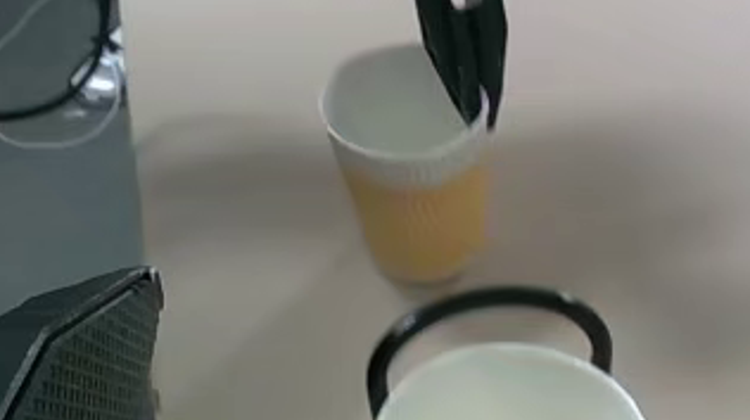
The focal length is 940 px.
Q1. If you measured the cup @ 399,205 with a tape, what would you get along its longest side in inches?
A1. 4.1 inches.

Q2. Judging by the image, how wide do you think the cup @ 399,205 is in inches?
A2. 2.4 inches.

